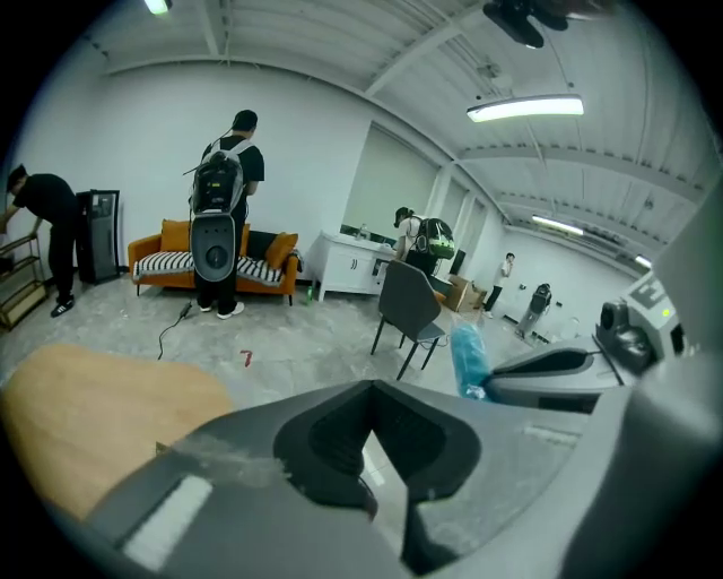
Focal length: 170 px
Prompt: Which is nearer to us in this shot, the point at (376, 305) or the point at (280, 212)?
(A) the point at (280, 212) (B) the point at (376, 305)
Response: A

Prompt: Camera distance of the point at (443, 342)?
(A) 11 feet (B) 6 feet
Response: B

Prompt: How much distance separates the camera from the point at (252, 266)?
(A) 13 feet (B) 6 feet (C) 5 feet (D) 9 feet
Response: C

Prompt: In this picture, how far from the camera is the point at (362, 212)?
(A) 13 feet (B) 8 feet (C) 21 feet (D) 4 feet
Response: B

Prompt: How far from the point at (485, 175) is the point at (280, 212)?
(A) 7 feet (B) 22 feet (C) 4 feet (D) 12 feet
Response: D

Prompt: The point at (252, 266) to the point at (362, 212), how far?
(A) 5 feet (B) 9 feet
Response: A

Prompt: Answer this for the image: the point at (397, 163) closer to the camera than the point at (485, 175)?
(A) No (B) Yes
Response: B

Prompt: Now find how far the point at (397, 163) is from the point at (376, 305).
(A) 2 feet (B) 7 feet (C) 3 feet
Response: B

